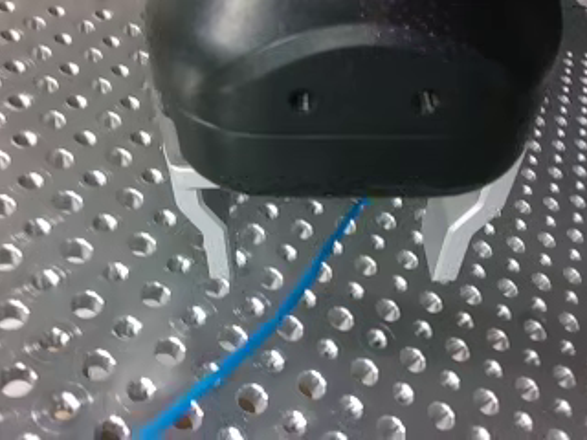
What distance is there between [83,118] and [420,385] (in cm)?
15.6

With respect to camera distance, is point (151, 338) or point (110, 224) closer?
point (151, 338)

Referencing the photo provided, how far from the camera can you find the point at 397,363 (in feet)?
0.614

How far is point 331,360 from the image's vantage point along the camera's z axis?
179 millimetres

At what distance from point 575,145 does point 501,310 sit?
0.491ft

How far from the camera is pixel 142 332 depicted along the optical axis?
0.540ft

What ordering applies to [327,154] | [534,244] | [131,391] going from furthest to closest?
[534,244]
[131,391]
[327,154]

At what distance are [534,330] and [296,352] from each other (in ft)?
0.335

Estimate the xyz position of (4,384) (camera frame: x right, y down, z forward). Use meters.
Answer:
(-0.075, 0.043, 0.144)

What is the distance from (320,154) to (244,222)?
0.116 meters

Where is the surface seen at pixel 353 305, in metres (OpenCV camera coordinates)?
(0.021, 0.030, 0.197)

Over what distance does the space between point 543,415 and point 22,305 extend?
0.570 feet

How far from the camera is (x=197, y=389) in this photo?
0.520 ft

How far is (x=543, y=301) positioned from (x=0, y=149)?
21.5cm

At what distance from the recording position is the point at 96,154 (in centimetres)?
20.2

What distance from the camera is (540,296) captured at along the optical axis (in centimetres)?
23.2

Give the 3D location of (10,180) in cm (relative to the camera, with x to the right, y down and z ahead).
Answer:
(-9.3, -1.3, 18.4)

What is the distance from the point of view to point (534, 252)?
24.9 cm

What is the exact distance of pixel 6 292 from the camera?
159 millimetres

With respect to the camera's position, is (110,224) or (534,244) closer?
(110,224)

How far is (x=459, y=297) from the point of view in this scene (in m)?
0.216

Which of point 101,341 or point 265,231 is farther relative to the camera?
point 265,231

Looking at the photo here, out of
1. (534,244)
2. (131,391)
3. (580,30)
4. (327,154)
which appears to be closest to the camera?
(327,154)
